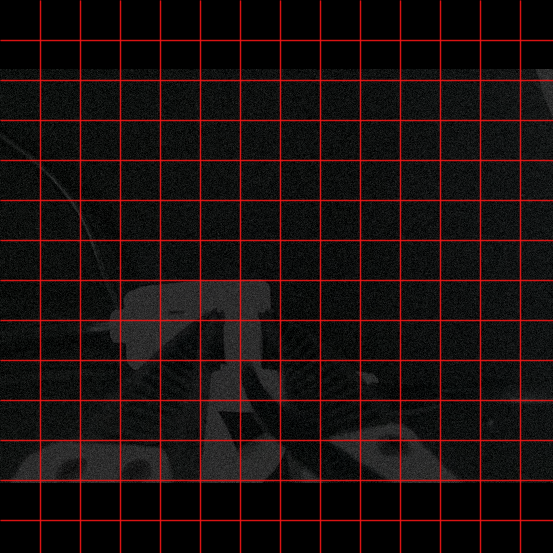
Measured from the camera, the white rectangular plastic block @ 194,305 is 142 mm away.
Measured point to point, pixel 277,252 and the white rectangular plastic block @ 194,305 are 58 mm apart.
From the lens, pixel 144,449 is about 76 mm away.
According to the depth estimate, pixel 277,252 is 186 mm from the camera.
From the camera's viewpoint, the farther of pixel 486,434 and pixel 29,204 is pixel 486,434.
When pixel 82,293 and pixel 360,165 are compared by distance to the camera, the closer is pixel 82,293.
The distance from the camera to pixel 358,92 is 208 mm.
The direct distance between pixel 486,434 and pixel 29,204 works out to 249 mm.
